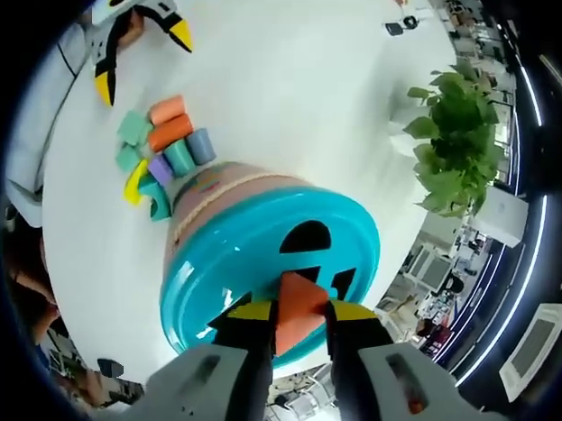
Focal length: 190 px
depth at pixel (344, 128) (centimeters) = 33.9
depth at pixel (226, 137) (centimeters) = 25.2
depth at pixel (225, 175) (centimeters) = 17.6
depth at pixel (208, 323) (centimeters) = 10.7
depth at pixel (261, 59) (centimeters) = 22.5
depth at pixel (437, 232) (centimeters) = 215.4
